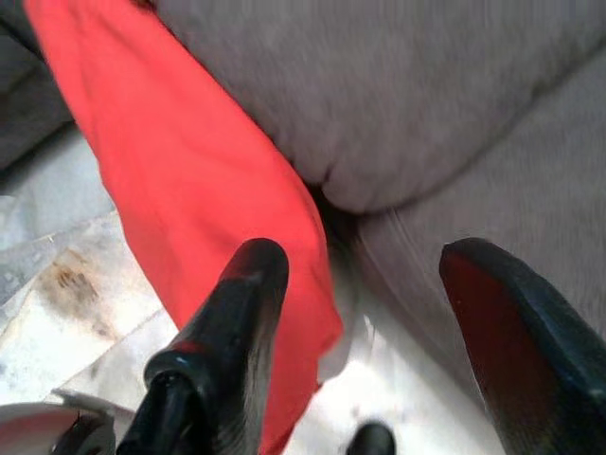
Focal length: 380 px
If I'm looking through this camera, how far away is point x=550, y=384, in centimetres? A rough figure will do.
6 centimetres.
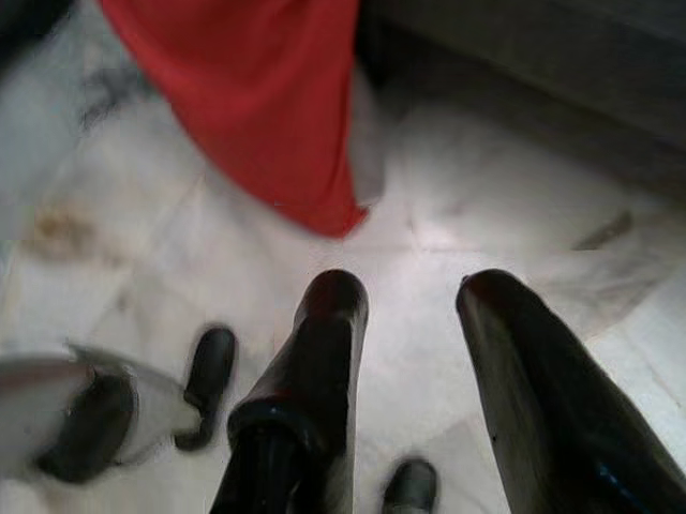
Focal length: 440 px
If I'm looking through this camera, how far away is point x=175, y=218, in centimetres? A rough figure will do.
75 centimetres.
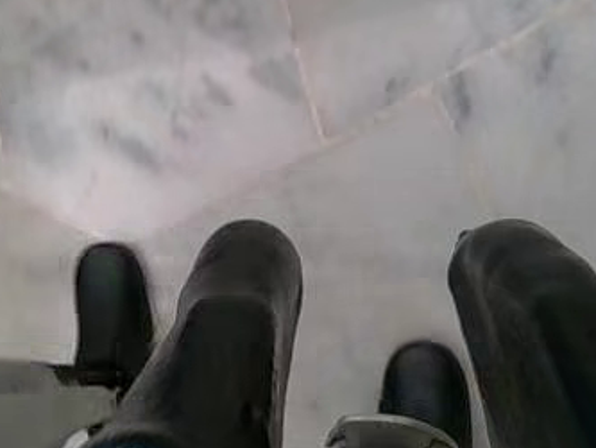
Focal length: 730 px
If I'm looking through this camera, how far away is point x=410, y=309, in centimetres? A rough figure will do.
63 centimetres.
